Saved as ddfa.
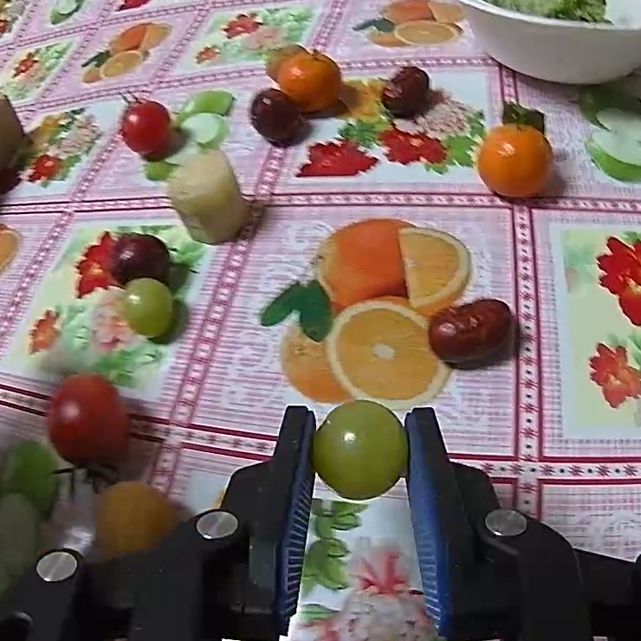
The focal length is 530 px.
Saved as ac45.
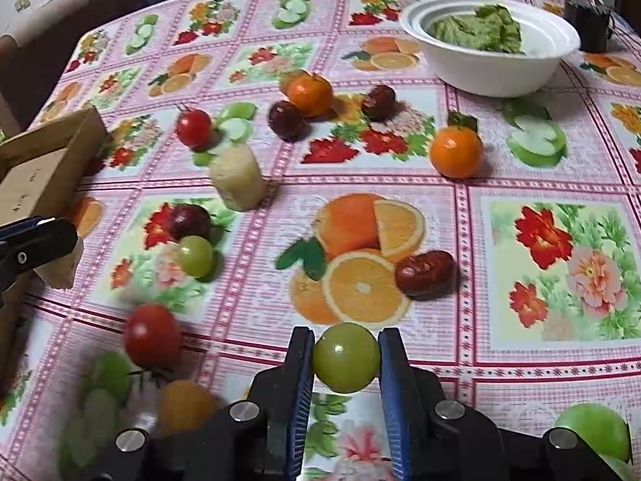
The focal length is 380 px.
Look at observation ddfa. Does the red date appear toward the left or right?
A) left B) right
B

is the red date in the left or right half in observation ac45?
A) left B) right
B

